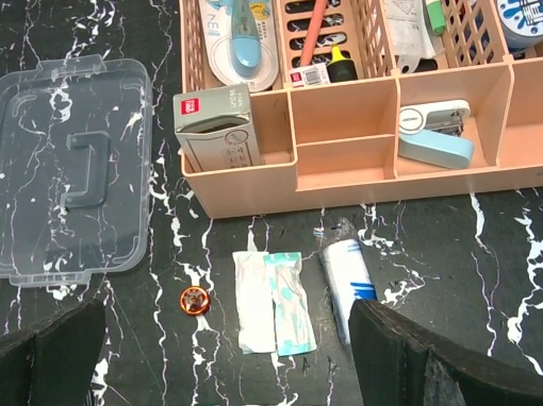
L/R offset to the lid located at column 60, row 212 (cm): left by 17.3
the lid located at column 60, row 212 depth estimate (cm): 40.9
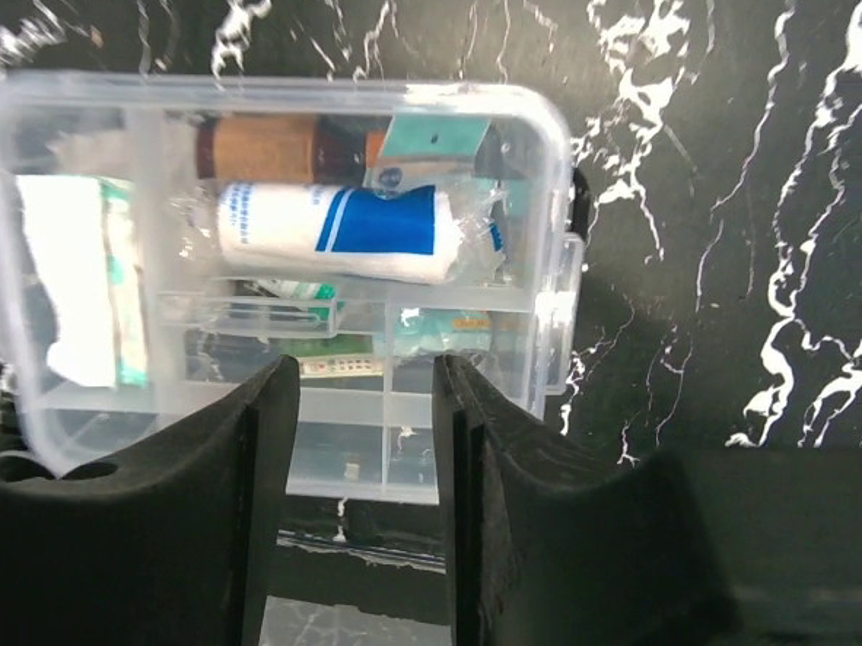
L/R offset to the box located at column 209, row 324 (cm): left by 6.1
the box located at column 209, row 324 depth estimate (cm): 21.4
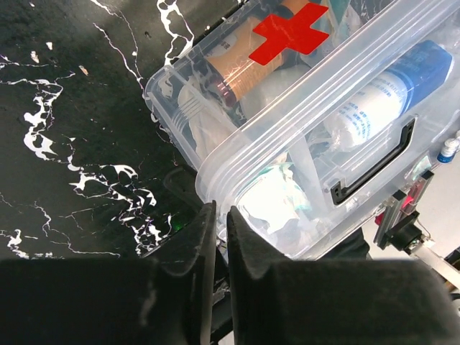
L/R offset to the blue label located at column 424, row 68 (cm): right by 12.2
the box located at column 302, row 139 depth estimate (cm): 15.3
